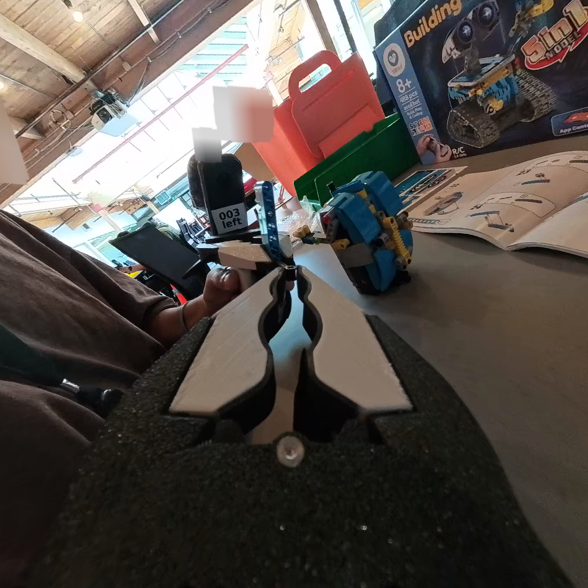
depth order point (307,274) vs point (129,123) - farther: point (129,123)
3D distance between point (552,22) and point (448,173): 7.2 in
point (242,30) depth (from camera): 182.3 in
